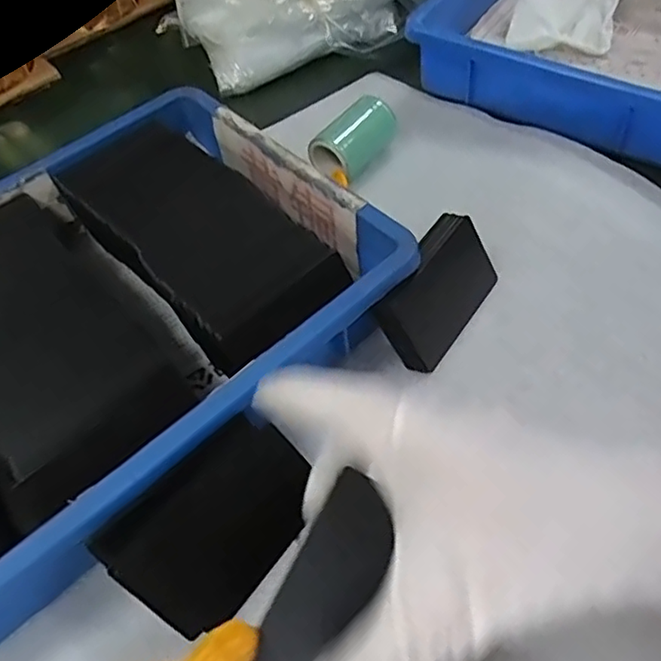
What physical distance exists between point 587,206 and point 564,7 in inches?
9.95

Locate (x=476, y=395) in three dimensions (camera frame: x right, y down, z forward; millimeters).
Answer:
(84, 37, 342)

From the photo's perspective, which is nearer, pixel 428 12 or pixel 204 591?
pixel 204 591

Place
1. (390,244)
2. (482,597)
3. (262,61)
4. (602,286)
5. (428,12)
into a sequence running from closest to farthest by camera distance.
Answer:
(482,597) < (390,244) < (602,286) < (428,12) < (262,61)

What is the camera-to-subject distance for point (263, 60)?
51.7 centimetres

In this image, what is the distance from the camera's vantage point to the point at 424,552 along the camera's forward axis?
0.184 metres

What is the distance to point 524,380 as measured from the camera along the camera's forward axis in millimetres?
346

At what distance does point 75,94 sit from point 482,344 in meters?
0.457

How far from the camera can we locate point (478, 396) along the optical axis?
0.341m

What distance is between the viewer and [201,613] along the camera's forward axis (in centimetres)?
29.4

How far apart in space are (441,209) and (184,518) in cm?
26.5

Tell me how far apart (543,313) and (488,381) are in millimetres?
65

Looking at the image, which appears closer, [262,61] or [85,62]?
[262,61]

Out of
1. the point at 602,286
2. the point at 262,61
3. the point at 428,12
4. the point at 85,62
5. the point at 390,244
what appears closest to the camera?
the point at 390,244

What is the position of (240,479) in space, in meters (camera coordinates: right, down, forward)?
(-0.044, 0.074, 0.311)

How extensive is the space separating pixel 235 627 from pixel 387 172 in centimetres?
34.9

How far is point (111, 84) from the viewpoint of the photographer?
1.885 ft

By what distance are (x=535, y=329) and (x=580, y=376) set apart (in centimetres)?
4.0

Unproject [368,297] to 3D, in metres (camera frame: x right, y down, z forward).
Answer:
(0.021, -0.018, 0.328)

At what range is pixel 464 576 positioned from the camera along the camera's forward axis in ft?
0.591

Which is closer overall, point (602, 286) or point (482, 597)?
point (482, 597)

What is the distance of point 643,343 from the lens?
0.353 meters

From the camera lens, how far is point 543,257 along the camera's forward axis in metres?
0.392
